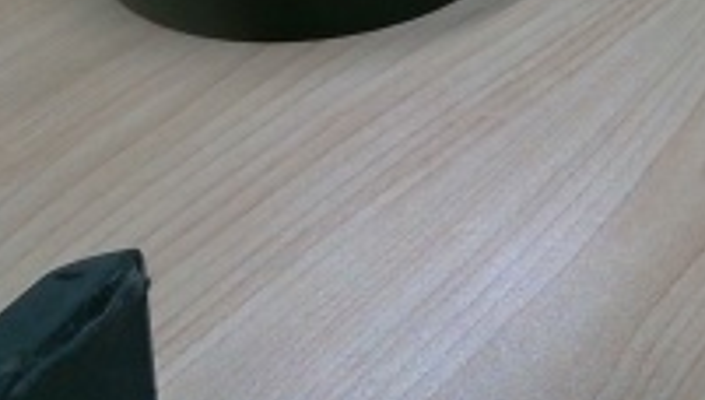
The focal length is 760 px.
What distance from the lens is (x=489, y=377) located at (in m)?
0.142

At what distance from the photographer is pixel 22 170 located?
19.6cm

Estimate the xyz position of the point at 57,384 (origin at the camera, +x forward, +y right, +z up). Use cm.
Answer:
(7.2, -2.8, -1.8)

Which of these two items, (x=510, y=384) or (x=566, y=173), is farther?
(x=566, y=173)

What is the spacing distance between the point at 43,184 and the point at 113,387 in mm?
121

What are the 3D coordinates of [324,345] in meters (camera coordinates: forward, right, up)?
(0.150, -0.005, -0.029)

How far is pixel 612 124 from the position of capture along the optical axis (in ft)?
0.626

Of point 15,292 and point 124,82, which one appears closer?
point 15,292

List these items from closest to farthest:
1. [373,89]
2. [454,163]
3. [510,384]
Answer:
[510,384] → [454,163] → [373,89]

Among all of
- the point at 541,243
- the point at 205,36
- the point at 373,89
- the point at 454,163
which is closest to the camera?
the point at 541,243

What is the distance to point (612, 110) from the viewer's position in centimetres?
19.4

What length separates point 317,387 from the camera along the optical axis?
0.143 m

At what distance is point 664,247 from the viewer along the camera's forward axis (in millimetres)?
161

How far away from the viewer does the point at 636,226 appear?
0.166 meters

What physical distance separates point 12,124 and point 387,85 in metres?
0.102

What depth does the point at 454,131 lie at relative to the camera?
0.194 metres

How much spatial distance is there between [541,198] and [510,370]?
0.156 ft

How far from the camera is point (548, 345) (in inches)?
5.73

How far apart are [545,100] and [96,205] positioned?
116 millimetres

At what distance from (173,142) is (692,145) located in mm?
129

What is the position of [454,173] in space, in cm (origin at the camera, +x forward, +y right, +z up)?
(18.2, 2.4, 0.6)

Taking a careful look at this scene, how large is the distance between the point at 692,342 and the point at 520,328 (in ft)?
0.107
